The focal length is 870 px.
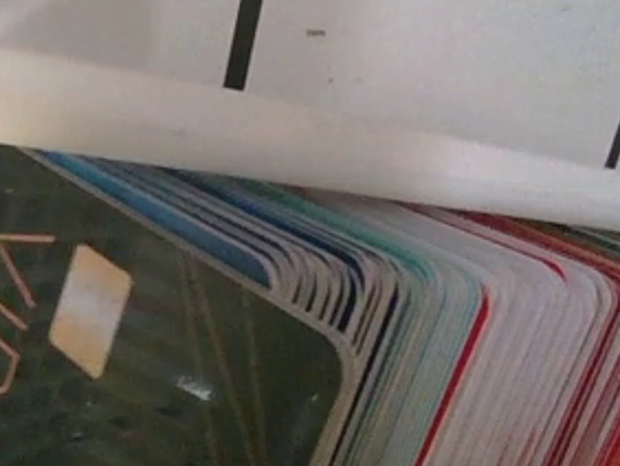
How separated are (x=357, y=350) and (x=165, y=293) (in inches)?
0.77

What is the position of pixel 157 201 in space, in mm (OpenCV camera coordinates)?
(-14, -3, 78)

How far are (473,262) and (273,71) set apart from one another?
5.5 centimetres

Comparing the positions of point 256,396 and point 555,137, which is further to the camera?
point 555,137

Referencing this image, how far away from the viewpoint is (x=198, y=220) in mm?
77

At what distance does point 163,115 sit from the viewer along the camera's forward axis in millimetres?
79

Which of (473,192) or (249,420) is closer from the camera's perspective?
(249,420)

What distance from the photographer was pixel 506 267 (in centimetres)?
9.9

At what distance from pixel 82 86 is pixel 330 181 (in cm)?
3.1

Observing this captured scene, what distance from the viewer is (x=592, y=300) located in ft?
0.347

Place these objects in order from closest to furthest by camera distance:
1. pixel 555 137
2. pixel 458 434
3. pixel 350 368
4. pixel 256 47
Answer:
pixel 350 368 → pixel 458 434 → pixel 256 47 → pixel 555 137

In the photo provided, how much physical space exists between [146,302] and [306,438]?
0.018 metres

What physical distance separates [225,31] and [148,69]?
0.014 m

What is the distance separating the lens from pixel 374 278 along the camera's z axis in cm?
8.2

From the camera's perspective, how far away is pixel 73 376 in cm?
8.1

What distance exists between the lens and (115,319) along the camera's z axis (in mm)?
78

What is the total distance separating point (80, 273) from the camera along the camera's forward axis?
0.080 metres

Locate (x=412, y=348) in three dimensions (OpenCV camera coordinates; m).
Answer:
(0.010, 0.011, 0.088)

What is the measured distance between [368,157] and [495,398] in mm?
30

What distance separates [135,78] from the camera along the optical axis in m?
0.077

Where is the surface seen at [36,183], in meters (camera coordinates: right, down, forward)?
(-0.027, -0.005, 0.083)

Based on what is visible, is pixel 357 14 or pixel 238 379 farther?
pixel 357 14

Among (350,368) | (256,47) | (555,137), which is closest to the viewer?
(350,368)
